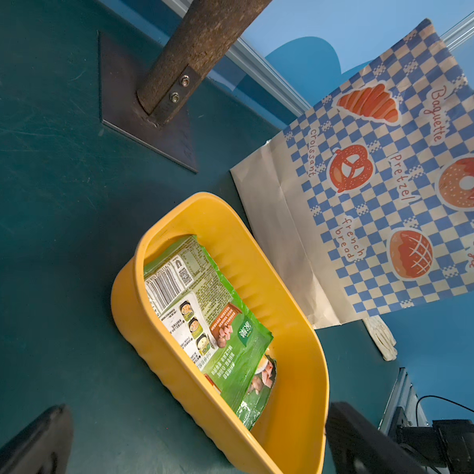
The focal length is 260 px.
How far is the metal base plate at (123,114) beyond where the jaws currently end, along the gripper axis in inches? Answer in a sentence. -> The axial distance from the jaws to the metal base plate at (123,114) is 10.3 inches.
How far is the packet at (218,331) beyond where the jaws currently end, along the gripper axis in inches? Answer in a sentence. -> The axial distance from the jaws to the packet at (218,331) is 5.5 inches.
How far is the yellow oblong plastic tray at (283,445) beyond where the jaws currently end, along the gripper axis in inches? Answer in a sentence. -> The axial distance from the jaws to the yellow oblong plastic tray at (283,445) is 3.3 inches.
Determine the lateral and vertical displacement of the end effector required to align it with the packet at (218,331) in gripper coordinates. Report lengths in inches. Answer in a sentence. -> The in-plane displacement from the gripper axis to the packet at (218,331) amounts to 0.6 inches to the right and 3.7 inches down.
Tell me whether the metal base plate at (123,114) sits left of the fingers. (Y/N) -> Y
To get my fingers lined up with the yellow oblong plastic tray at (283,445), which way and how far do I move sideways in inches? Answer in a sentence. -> Centering the tool tip on the yellow oblong plastic tray at (283,445) calls for a sideways translation of 3.1 inches to the right.
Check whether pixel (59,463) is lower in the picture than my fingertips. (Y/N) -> Y.
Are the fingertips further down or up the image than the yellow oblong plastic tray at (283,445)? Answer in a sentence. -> In the image, the fingertips appear further up.
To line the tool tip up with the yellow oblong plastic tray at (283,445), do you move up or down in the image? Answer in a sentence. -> In image space, the end effector points at the yellow oblong plastic tray at (283,445) after moving down.
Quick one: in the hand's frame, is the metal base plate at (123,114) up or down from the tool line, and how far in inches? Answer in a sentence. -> In the end effector frame, the vertical misalignment between the approach axis and the metal base plate at (123,114) is 3.3 inches up.
